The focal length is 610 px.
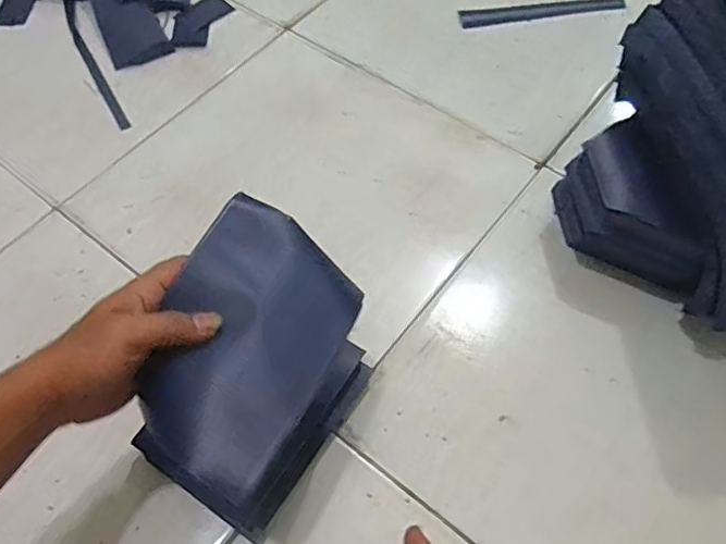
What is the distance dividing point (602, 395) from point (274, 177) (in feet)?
1.339

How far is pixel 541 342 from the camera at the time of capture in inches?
23.81

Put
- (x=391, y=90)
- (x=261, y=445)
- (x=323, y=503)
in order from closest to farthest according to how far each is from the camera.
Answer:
(x=261, y=445) < (x=323, y=503) < (x=391, y=90)

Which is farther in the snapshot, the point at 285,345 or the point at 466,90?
the point at 466,90

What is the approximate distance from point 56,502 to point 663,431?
1.772 feet

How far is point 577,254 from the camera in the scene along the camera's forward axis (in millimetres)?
657

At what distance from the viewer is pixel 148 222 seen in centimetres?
66.1

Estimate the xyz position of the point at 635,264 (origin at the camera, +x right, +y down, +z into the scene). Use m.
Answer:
(0.261, -0.007, 0.604)

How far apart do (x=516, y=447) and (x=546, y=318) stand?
0.451 feet

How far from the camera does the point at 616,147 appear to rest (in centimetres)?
62.1

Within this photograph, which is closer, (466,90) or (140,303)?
(140,303)

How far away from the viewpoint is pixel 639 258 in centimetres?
59.7

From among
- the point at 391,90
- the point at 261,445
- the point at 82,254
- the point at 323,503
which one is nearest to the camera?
the point at 261,445

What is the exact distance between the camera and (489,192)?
27.35 inches

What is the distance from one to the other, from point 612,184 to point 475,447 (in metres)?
0.284

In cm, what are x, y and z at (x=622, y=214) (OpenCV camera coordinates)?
(24.1, -5.3, 58.4)

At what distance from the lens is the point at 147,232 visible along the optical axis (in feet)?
2.154

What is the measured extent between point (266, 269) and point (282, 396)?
9.2 centimetres

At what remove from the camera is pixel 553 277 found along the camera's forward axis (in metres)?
0.645

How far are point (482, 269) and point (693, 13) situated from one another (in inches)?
11.54

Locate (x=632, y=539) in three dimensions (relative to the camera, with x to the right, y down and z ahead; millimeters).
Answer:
(223, 222, 521)

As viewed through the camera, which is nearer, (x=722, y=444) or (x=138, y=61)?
(x=722, y=444)

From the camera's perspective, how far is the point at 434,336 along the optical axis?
0.609m
